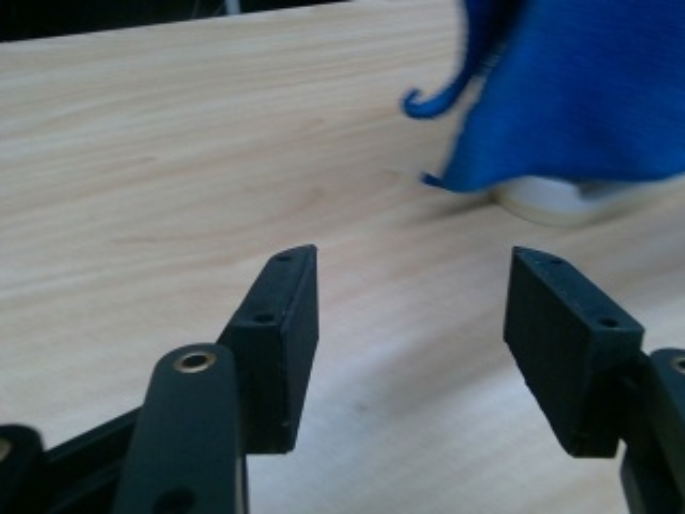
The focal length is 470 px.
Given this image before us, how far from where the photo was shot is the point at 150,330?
184 millimetres

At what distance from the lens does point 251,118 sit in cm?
28.4

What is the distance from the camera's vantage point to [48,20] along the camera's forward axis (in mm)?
1505

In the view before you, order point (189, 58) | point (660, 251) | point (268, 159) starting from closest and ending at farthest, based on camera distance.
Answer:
point (660, 251), point (268, 159), point (189, 58)

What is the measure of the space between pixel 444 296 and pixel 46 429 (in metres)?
0.15

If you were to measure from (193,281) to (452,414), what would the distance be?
4.63 inches

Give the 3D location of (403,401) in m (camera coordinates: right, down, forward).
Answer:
(0.022, 0.051, 0.163)

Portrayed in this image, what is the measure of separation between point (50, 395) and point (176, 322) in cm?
4.7

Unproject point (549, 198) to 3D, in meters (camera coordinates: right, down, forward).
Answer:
(0.097, -0.028, 0.212)

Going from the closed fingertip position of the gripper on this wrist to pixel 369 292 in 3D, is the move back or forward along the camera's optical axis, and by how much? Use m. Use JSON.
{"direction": "forward", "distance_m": 0.083}

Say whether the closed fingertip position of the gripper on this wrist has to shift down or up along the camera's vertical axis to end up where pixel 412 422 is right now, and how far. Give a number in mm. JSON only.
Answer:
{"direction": "down", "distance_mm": 49}

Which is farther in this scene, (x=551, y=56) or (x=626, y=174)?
(x=626, y=174)

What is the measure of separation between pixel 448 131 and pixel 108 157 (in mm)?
192

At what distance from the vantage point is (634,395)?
0.07 meters

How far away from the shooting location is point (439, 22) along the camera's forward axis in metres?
0.39

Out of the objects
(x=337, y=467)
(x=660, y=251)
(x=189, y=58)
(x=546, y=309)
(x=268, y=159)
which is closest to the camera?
(x=546, y=309)

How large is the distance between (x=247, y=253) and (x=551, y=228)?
5.74 inches

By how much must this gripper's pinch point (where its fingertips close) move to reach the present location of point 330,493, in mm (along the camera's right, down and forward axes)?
(-20, 66, 31)

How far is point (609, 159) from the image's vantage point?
18.3 cm

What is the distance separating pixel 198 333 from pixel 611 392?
0.15 m

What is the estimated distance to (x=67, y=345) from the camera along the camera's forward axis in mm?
179

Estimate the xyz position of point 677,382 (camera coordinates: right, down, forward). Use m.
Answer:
(0.045, 0.017, 0.059)

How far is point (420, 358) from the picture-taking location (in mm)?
175

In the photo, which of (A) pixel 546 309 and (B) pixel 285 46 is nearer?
(A) pixel 546 309

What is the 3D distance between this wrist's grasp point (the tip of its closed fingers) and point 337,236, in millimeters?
108

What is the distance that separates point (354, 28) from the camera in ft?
1.23

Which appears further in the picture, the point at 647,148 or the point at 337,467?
the point at 647,148
